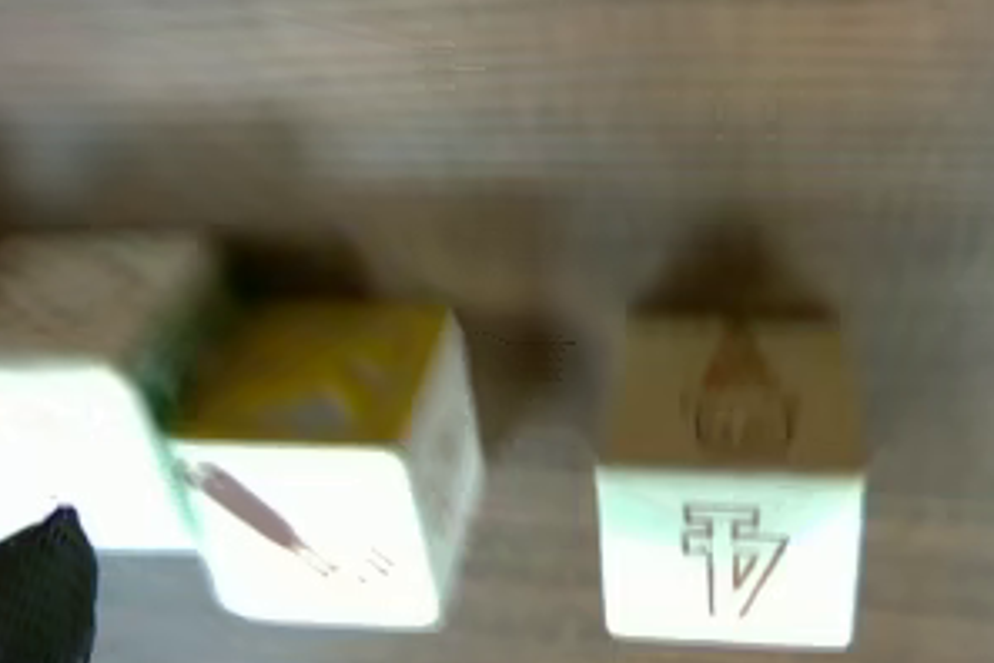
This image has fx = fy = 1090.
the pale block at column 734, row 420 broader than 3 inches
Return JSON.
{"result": false}

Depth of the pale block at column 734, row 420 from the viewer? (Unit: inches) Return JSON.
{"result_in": 5.3}

